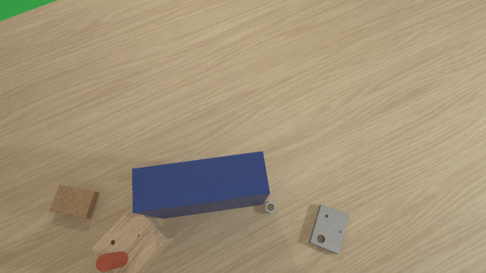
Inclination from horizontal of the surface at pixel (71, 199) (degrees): 0 degrees
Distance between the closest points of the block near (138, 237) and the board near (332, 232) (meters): 0.238 m
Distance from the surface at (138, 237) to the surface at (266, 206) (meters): 0.219 m
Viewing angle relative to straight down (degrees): 19 degrees
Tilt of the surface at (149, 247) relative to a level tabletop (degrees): 0 degrees
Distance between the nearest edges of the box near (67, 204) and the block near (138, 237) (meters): 0.057 m
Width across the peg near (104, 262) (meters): 0.023 m
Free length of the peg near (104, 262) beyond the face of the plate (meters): 0.057 m
